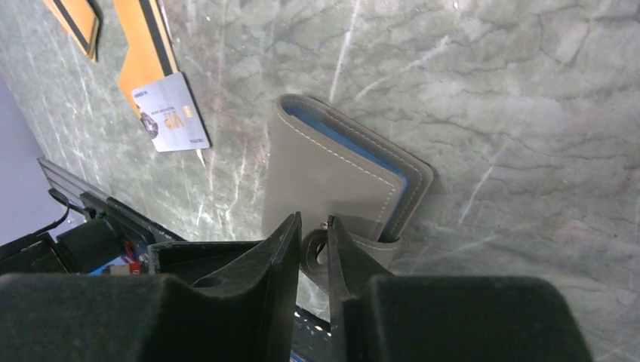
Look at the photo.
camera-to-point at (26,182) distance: 59.4 cm
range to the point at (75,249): 39.8 cm
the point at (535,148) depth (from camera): 11.3 cm
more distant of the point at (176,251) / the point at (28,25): the point at (28,25)
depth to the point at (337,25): 13.7 cm
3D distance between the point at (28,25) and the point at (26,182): 37.6 cm
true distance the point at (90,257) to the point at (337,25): 43.8 cm
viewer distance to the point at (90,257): 40.9 cm
